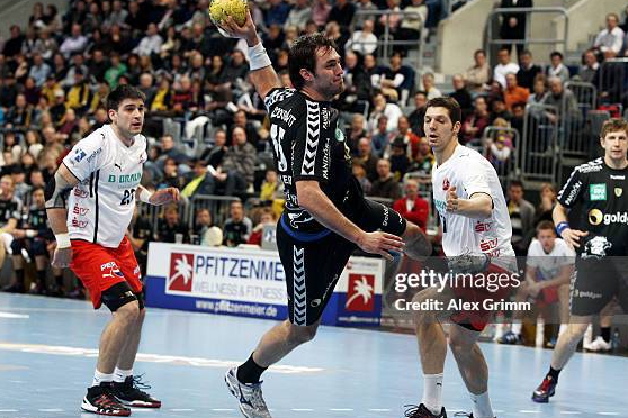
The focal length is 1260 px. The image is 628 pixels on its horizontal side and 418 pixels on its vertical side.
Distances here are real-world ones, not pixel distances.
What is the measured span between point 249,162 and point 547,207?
624 cm

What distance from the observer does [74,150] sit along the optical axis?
874 cm

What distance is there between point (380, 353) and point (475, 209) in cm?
653

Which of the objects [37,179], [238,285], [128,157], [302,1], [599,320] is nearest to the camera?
[128,157]

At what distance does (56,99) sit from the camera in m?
28.4

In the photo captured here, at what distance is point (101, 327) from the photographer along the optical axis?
15.3 m

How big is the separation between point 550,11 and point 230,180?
6.48m

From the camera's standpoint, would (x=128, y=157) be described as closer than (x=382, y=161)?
Yes

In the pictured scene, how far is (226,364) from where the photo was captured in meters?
11.9

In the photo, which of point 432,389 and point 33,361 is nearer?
point 432,389

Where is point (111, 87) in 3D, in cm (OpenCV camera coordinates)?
(-445, -269, 2790)

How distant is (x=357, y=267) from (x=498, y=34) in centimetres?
810

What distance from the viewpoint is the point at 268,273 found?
17.9 meters

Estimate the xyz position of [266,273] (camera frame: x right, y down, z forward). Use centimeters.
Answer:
(-68, 92, 1792)

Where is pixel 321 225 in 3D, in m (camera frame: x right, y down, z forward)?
(0.04, 0.10, 7.53)

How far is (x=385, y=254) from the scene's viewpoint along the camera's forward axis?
23.1 feet

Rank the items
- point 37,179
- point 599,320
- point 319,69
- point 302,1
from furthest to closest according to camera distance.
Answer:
point 302,1 > point 37,179 > point 599,320 > point 319,69

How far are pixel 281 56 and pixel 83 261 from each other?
15314mm

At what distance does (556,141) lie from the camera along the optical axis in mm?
19644

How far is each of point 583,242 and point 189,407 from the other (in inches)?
142

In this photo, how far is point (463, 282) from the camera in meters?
8.06

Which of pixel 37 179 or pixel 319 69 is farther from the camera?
pixel 37 179

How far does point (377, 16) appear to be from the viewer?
81.3 ft
